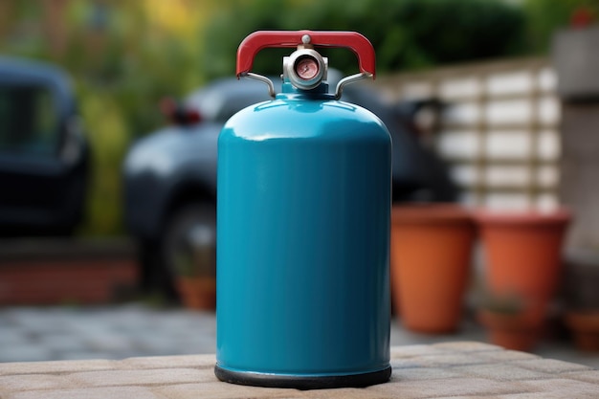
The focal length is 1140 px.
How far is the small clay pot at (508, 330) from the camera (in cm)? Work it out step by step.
Edge pixels: (481, 322), (537, 329)
True size ≈ 32.2 cm
Size in the image = √((537 - 481)² + (329 - 322)²) = 56 px
Depth = focal length · true size / size in the image = 1140 · 32.2 / 56 = 655.5 cm
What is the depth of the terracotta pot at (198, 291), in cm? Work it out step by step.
Edge pixels: (177, 288), (216, 288)
True size ≈ 27.5 cm
Size in the image = 216 - 177 = 39 px
Depth = focal length · true size / size in the image = 1140 · 27.5 / 39 = 803.8 cm
